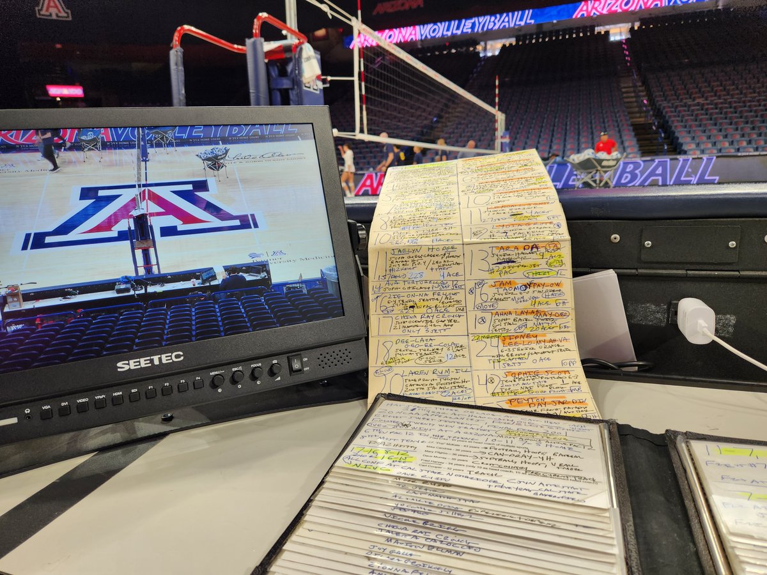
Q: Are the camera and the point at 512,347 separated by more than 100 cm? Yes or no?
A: No
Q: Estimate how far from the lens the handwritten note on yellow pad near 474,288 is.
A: 61.3 cm
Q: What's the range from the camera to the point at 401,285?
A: 62.8 cm
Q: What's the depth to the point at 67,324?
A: 49.7 cm
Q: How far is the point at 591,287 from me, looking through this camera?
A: 65.2 cm
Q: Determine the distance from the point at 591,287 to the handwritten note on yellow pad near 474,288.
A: 14.6 cm
